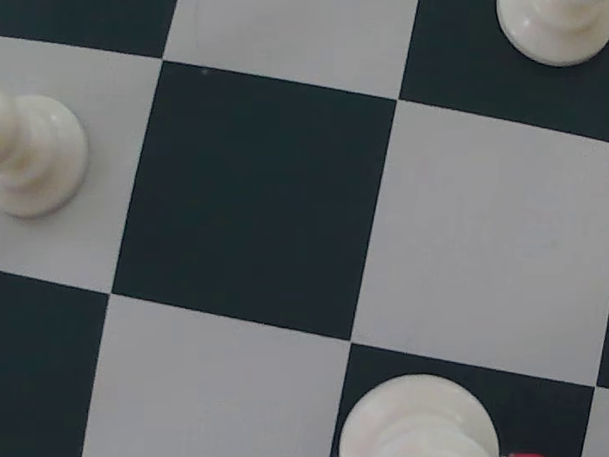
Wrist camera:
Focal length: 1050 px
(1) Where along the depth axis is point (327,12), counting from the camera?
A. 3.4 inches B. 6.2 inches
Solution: B.
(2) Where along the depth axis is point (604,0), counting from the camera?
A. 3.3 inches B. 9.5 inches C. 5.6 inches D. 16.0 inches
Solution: C.
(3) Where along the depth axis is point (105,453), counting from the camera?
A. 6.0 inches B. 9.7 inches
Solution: A.
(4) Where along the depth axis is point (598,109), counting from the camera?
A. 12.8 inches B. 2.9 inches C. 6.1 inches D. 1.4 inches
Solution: C.
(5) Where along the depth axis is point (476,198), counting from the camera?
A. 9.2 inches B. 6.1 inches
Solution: B.
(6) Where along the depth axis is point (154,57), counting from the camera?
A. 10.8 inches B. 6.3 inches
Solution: B.
